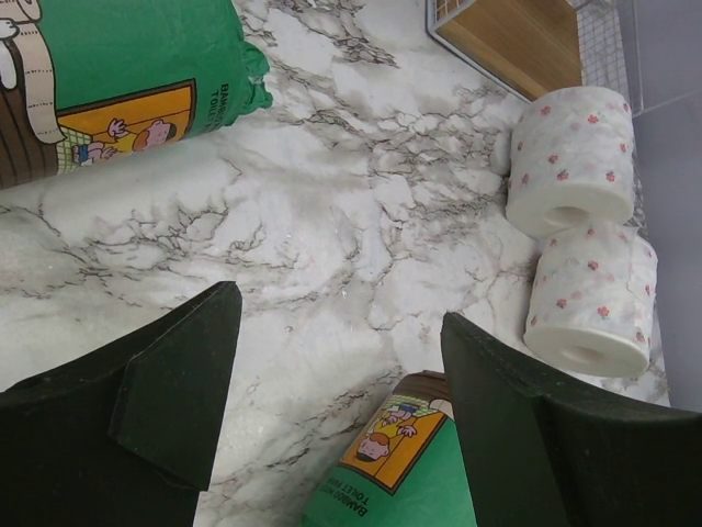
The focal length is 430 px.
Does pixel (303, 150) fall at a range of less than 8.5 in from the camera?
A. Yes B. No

B. No

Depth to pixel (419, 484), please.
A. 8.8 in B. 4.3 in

A. 8.8 in

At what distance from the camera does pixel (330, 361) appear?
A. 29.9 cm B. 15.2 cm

A. 29.9 cm

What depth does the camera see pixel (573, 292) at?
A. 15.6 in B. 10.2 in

A. 15.6 in

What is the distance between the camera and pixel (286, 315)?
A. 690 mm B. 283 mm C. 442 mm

B. 283 mm

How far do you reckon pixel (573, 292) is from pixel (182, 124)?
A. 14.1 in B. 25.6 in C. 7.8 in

A. 14.1 in

